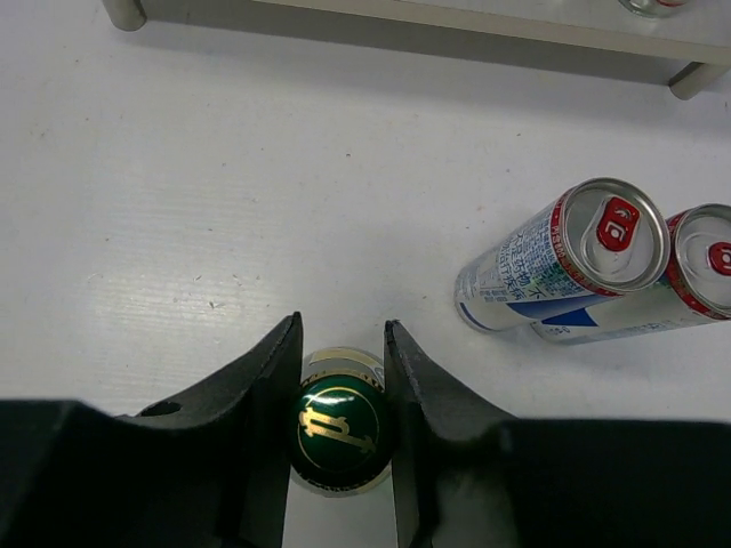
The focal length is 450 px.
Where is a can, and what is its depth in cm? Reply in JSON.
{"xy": [595, 248], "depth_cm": 18.7}
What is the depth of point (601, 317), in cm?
24.5
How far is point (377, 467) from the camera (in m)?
0.10
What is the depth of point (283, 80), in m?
0.33
